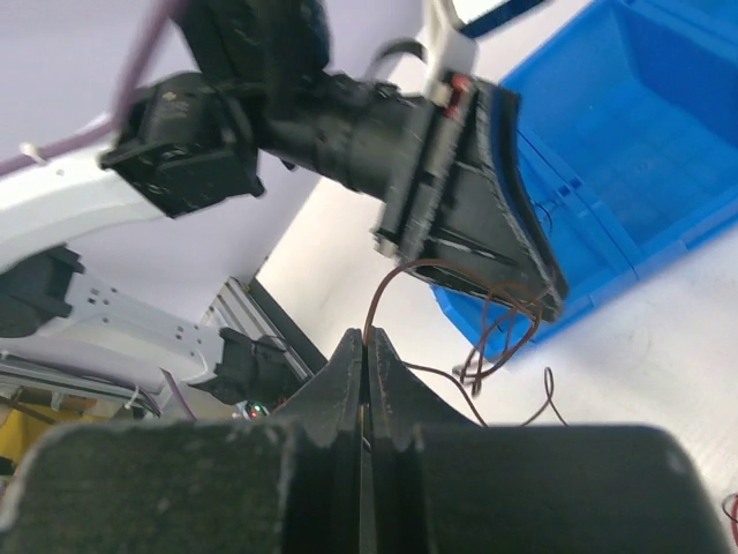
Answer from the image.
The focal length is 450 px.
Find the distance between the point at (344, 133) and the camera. Around 0.239 m.
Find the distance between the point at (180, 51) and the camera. Around 0.683 m.
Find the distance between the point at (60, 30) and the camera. Around 0.598 m.
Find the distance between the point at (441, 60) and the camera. Around 0.211 m.
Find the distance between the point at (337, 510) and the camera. Around 0.056 m.
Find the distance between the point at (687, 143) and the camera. Around 0.439 m.
